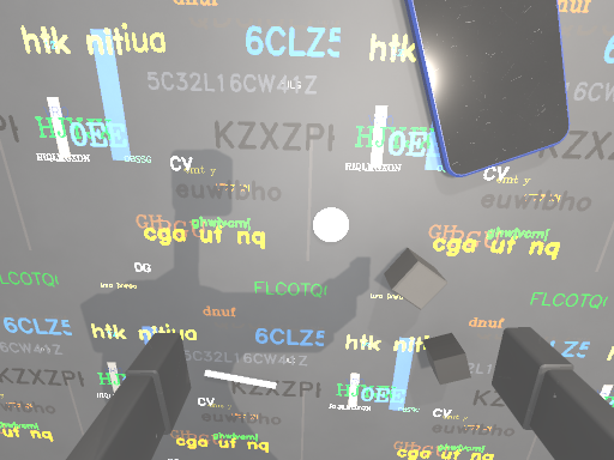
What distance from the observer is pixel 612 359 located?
9.30 inches

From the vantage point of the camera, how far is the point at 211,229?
21.2 cm

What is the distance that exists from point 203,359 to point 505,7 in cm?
31.1

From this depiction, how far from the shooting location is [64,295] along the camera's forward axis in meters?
0.233

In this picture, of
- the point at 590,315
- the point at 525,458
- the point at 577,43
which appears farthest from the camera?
the point at 525,458

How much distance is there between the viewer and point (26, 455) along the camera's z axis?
29.2 centimetres

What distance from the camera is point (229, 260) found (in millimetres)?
219

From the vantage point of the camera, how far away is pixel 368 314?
230 millimetres

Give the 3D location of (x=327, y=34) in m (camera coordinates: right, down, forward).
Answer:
(0.012, -0.114, 0.172)

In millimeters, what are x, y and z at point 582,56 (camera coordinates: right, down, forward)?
(159, -100, 172)

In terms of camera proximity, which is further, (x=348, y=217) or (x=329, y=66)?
(x=348, y=217)

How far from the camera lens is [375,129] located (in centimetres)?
18.8

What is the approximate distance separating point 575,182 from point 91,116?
0.316 metres

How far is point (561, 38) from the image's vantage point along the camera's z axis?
6.45 inches

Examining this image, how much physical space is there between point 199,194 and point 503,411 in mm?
307

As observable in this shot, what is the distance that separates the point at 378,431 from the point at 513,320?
152mm

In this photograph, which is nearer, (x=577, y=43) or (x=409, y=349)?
(x=577, y=43)
